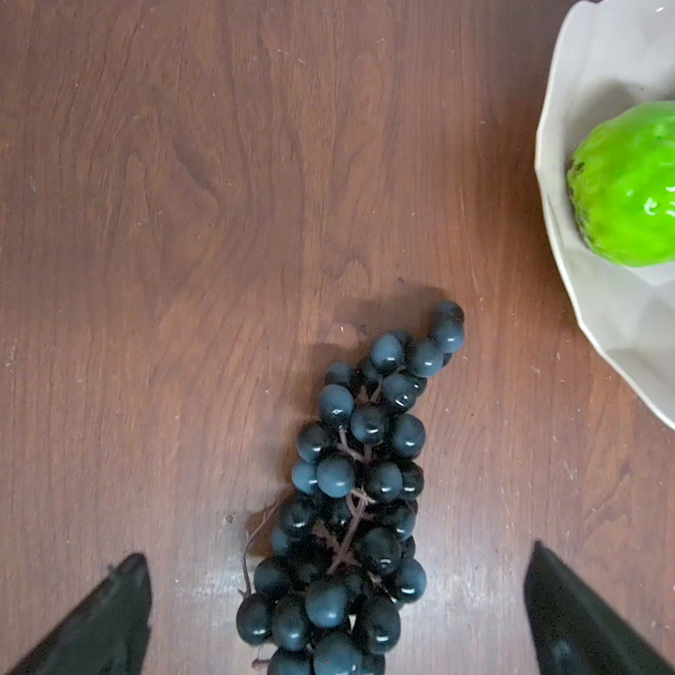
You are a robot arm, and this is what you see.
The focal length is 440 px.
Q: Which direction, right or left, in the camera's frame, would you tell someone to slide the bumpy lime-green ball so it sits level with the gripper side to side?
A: left
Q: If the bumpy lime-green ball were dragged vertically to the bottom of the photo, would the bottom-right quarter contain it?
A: yes
